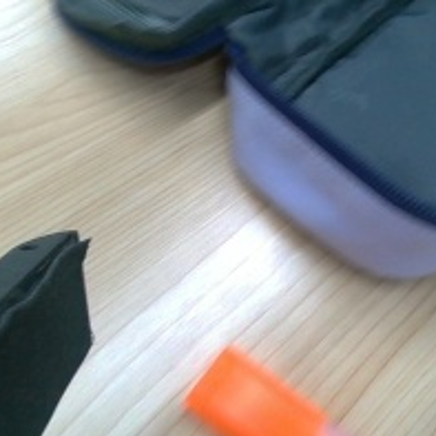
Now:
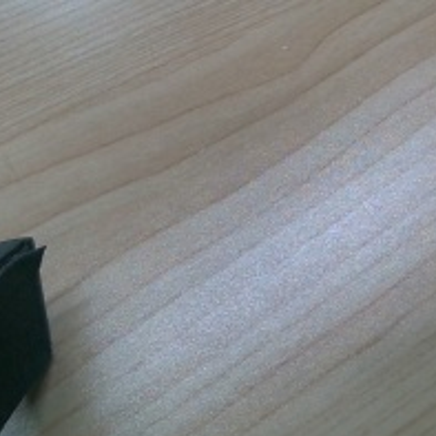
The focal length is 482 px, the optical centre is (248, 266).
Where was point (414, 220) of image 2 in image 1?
out of view
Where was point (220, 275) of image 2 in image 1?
out of view
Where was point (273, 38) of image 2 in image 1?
hidden
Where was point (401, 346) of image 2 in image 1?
out of view
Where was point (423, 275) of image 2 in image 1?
out of view
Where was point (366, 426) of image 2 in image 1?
out of view
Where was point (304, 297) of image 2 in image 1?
out of view
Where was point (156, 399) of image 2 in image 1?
out of view
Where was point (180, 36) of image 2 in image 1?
out of view
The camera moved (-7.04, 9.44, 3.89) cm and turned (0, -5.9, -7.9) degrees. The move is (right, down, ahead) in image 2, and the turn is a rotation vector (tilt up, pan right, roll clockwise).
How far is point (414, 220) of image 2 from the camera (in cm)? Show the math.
Same point in image 1: out of view, so can't triangulate
Estimated depth ≈ 10.8 cm
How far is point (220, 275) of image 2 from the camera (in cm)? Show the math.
Same point in image 1: out of view, so can't triangulate
Estimated depth ≈ 10.2 cm
